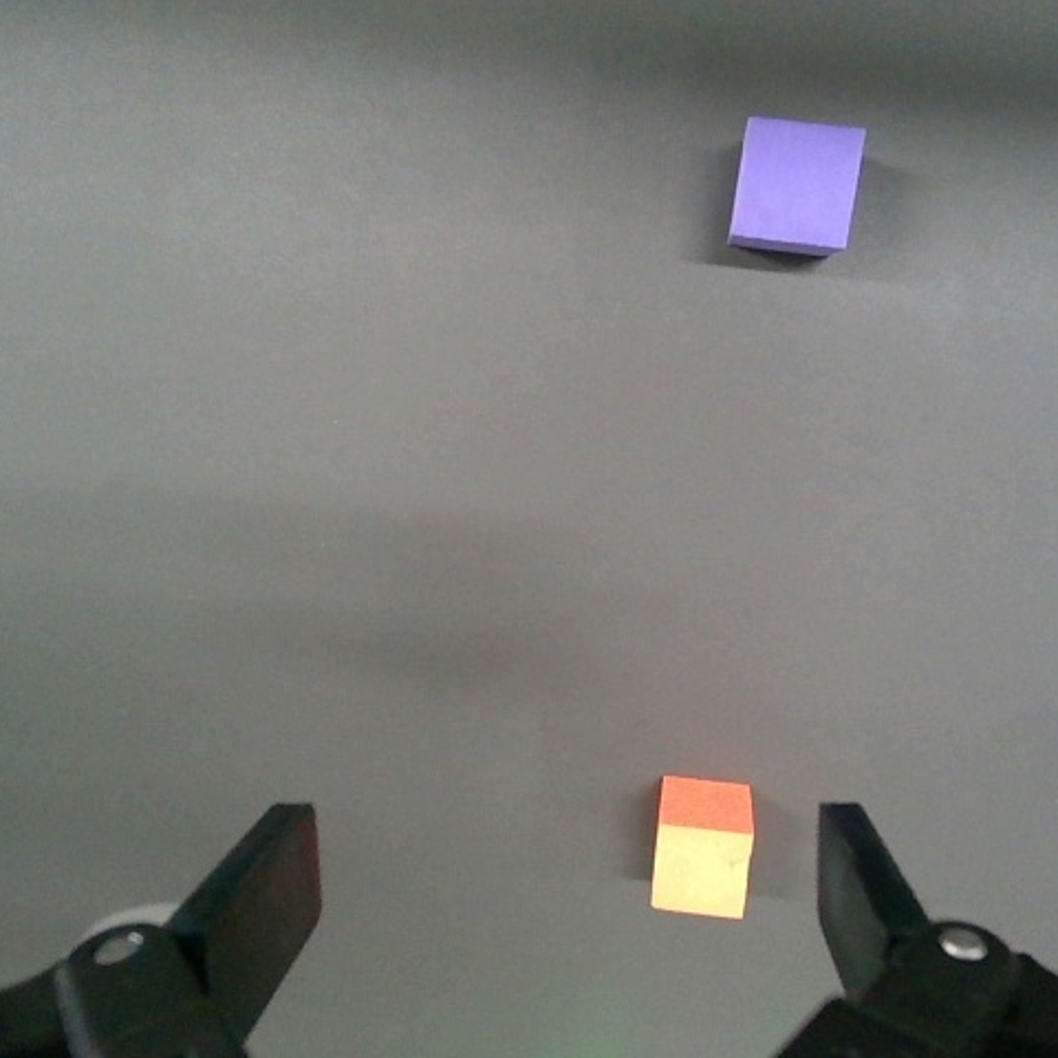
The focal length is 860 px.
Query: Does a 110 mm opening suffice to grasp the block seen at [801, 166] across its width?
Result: yes
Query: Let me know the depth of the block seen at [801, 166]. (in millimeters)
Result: 445 mm or so.
